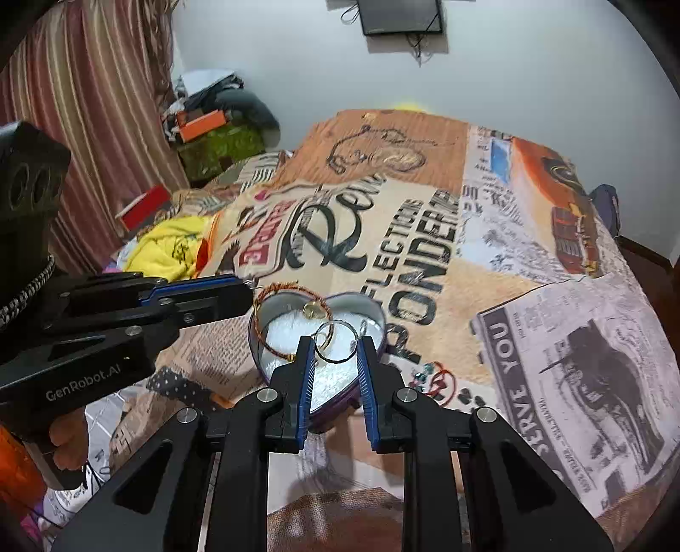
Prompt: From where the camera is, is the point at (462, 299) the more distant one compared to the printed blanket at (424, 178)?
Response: no

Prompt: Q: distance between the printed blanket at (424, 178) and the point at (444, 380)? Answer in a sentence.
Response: My estimate is 39.4 centimetres.

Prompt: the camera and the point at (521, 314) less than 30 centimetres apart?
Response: yes

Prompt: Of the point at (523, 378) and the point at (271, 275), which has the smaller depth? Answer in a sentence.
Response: The point at (523, 378) is the nearer one.

